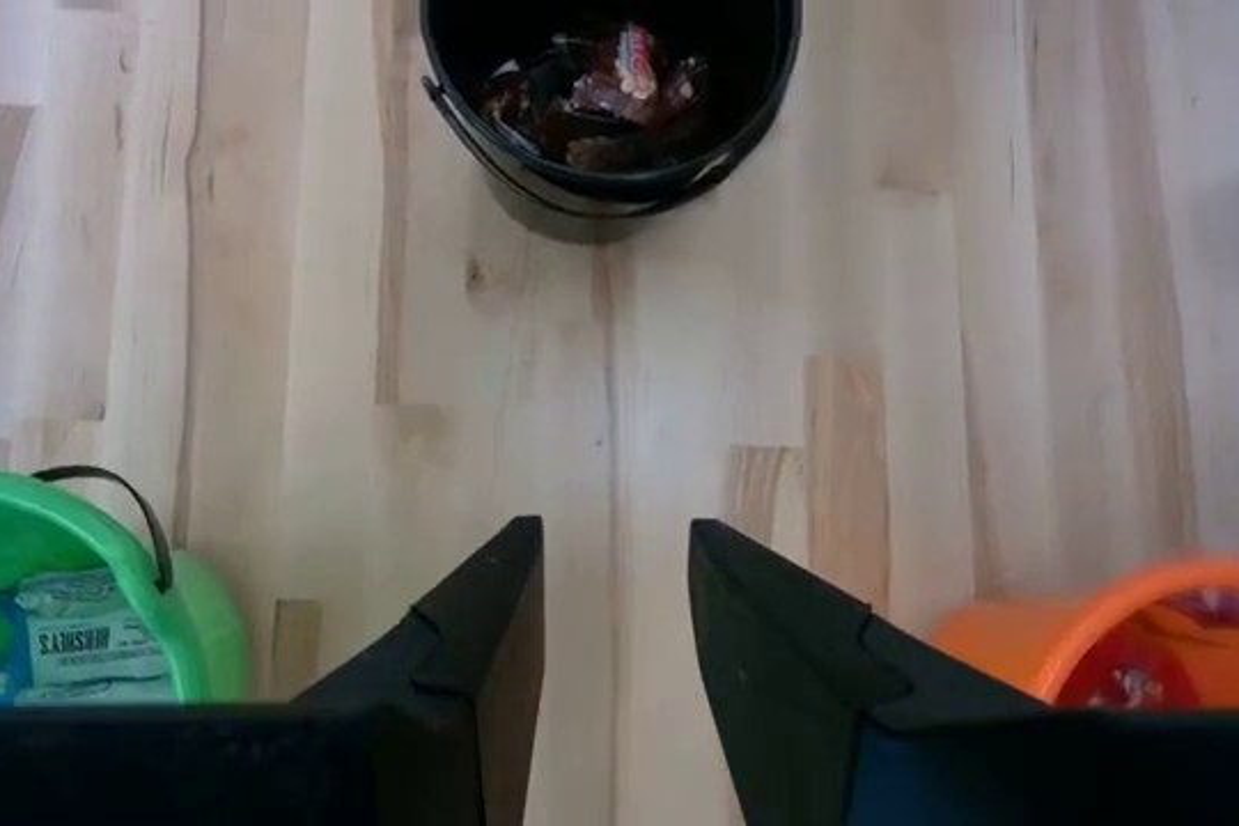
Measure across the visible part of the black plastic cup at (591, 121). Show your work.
Real size ≈ 12.3 cm
Edge pixels: (446, 121), (772, 121)
Apparent size = 772 − 446 = 326 px
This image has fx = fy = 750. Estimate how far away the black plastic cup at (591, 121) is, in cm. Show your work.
Depth = focal length × real size / apparent size = 750 × 12.3 / 326 = 28.3 cm
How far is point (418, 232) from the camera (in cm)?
38.3
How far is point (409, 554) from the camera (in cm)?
36.4
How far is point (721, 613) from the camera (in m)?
0.089
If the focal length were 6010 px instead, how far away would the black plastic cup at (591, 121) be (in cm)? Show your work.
Depth = focal length × real size / apparent size = 6010 × 12.3 / 326 = 226.8 cm
